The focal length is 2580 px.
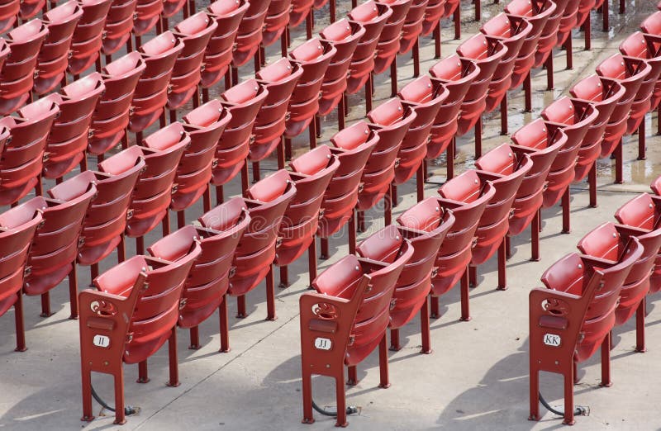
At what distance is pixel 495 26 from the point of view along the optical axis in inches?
674

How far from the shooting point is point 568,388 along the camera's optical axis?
1027 centimetres

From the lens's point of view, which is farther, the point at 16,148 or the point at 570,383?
the point at 16,148

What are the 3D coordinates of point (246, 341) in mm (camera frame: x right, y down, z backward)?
(-388, 583, -11953)

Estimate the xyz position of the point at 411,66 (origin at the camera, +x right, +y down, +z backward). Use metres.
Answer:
(0.60, -1.11, -19.19)

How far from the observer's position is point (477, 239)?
486 inches

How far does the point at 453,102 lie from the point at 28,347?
3.63m

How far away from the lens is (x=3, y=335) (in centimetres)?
1206

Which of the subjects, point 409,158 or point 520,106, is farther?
point 520,106

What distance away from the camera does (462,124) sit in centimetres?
1515

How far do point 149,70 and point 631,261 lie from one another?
5.46m

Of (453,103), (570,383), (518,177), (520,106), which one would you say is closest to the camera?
(570,383)

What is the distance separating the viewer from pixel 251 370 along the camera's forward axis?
37.2ft

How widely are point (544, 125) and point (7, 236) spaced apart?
405cm

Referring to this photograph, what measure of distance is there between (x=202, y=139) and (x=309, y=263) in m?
0.84

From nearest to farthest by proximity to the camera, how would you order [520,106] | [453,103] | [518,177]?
[518,177] → [453,103] → [520,106]

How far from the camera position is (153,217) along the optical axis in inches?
509

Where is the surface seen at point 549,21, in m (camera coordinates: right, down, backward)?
(1.47, -1.30, -17.28)

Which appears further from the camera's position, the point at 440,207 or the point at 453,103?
the point at 453,103

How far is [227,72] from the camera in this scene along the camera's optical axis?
17797 mm

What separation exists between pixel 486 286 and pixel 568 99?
1.93 m

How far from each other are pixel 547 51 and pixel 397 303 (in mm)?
6673

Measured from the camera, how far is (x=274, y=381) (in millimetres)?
11109
